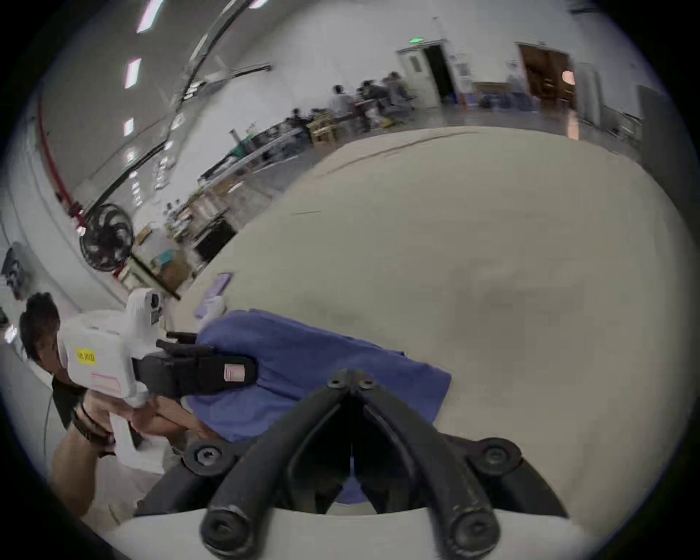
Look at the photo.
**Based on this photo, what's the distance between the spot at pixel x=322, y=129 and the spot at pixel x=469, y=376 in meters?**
approximately 5.468 m

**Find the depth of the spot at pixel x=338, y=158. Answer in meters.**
approximately 0.965 m

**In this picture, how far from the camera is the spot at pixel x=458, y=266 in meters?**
approximately 0.293 m

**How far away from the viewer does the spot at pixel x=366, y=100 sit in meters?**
approximately 3.272 m

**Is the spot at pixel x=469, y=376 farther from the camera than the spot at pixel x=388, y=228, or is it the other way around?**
the spot at pixel x=388, y=228

